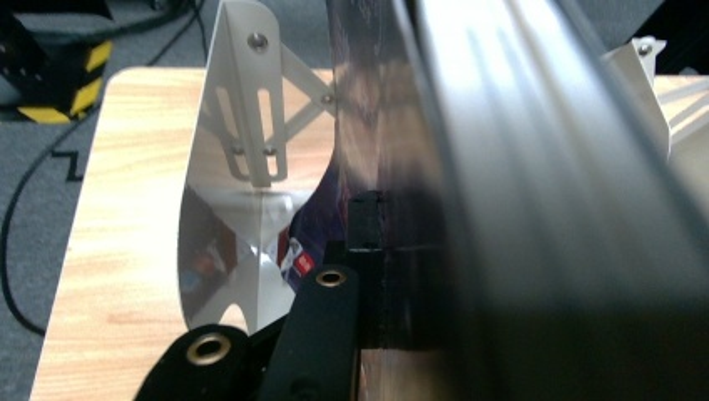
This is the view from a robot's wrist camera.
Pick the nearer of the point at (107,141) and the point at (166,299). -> It's the point at (166,299).
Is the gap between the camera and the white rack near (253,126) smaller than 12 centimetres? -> no
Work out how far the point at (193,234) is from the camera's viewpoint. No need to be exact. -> That's 13 centimetres.
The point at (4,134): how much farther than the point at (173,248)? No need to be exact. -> It's 71 centimetres deeper.
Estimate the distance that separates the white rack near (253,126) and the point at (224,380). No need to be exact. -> The distance is about 19 centimetres.
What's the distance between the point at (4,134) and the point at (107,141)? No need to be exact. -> That's roughly 101 centimetres.
